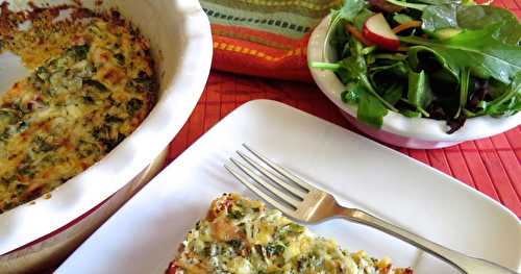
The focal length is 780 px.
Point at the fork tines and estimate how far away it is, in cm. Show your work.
Position in the image: (270, 181)
Edges: (231, 157), (300, 201)
Size in pixels = √((300 − 231)² + (201 − 157)²) = 82 px
Real size ≈ 4.7 cm
Depth = focal length × real size / size in pixels = 780 × 4.7 / 82 = 44.7 cm
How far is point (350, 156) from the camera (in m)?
0.47
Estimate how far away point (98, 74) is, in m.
0.46
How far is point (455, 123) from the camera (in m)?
0.46
